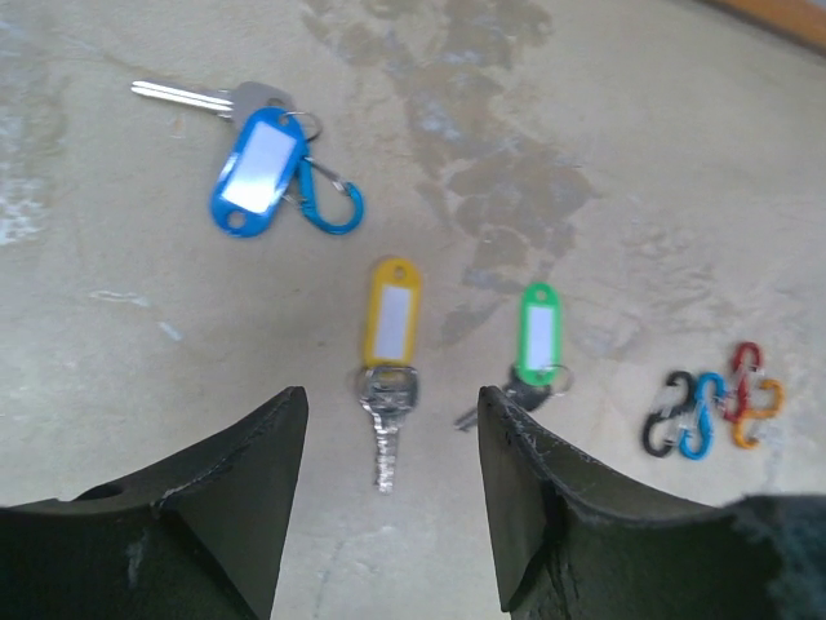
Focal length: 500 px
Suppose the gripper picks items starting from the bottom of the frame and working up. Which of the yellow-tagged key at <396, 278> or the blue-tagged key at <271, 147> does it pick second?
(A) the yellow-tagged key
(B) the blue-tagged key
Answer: (B)
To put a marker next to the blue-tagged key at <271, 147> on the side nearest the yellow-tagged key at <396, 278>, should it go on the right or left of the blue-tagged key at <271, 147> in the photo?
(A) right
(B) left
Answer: (A)
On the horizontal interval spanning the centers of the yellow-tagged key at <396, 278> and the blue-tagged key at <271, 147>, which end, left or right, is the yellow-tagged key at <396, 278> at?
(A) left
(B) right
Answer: (B)
